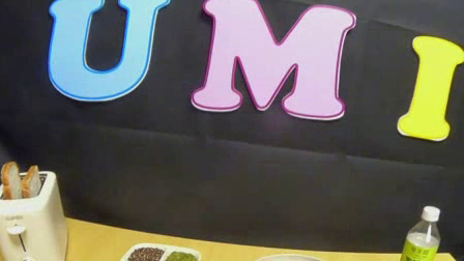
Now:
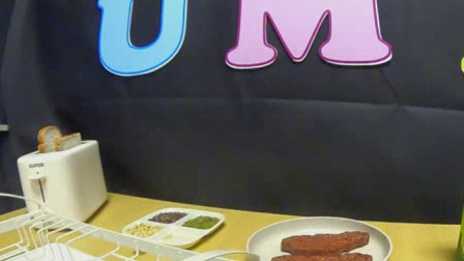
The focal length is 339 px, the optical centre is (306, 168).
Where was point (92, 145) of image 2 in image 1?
[52, 180]
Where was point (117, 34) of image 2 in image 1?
[71, 51]
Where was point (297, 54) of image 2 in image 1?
[262, 103]
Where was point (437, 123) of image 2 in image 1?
[370, 171]
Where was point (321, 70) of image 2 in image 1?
[280, 119]
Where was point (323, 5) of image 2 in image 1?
[292, 58]
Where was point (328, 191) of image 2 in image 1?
[274, 222]
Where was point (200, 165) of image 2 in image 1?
[156, 196]
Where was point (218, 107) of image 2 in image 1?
[178, 144]
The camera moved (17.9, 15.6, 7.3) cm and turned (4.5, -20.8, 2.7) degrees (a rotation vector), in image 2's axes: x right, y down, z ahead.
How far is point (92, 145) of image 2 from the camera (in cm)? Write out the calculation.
Same point in image 1: (52, 180)
Lens distortion: too large to triangulate
Depth ≈ 62.9 cm
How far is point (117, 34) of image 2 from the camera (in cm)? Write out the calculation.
Same point in image 1: (71, 51)
Lens distortion: too large to triangulate
Depth ≈ 71.2 cm
